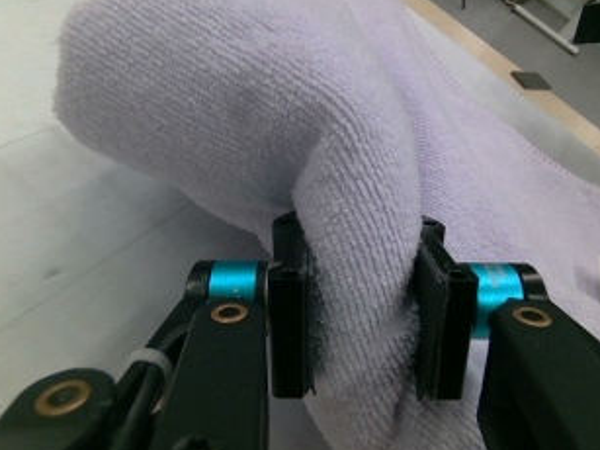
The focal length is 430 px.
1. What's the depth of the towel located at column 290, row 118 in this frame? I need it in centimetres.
8.2 centimetres.
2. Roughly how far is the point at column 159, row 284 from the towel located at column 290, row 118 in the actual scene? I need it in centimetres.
6.7 centimetres.
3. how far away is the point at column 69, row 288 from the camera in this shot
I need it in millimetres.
112 millimetres.
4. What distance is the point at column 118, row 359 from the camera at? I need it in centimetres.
10.7 centimetres.
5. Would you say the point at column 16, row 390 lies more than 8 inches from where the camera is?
No.
